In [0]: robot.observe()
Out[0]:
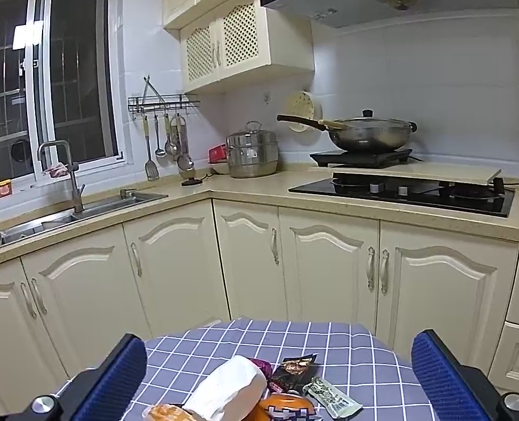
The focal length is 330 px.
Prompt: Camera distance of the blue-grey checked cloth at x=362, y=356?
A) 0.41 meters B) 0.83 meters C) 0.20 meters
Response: A) 0.41 meters

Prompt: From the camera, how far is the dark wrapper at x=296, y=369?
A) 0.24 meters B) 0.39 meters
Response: B) 0.39 meters

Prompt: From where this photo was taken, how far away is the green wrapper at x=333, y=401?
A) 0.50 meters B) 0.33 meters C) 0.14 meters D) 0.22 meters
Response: B) 0.33 meters

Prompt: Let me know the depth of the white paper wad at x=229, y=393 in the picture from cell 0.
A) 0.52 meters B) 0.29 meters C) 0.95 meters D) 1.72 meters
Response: B) 0.29 meters

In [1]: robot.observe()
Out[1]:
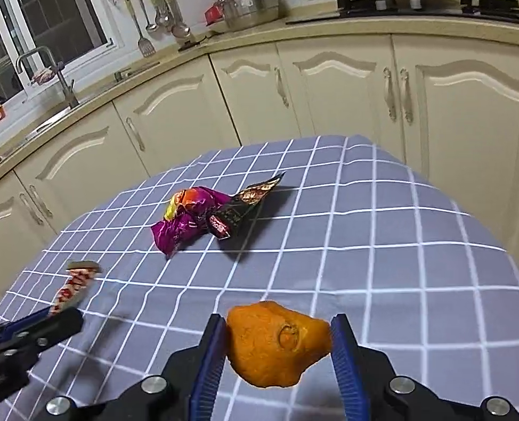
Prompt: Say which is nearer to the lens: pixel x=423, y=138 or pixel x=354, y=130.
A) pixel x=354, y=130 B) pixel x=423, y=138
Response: B) pixel x=423, y=138

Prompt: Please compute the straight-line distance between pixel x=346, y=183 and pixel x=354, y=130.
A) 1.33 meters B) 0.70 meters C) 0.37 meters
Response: B) 0.70 meters

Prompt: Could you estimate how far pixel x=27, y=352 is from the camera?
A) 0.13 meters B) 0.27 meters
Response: A) 0.13 meters

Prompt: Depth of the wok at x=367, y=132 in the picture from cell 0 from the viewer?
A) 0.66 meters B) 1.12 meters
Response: B) 1.12 meters

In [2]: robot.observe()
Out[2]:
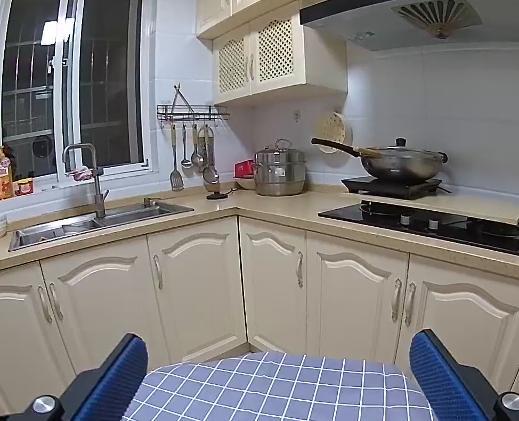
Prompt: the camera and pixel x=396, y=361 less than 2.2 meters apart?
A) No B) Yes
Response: B) Yes

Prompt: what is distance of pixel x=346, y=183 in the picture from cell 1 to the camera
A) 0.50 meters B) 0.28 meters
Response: B) 0.28 meters

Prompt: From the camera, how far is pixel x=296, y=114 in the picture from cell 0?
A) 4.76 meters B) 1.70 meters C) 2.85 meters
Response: B) 1.70 meters

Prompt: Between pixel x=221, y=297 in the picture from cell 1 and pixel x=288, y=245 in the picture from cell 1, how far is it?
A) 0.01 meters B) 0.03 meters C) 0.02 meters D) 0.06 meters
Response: D) 0.06 meters

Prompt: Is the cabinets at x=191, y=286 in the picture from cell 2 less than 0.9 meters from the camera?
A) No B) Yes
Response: A) No

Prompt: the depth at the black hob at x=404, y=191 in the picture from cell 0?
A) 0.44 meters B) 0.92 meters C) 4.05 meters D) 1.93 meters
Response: B) 0.92 meters

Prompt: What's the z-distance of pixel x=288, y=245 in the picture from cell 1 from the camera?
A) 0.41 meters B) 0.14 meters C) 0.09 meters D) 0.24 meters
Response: D) 0.24 meters

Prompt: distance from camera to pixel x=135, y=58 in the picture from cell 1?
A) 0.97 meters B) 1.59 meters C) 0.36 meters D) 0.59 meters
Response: B) 1.59 meters

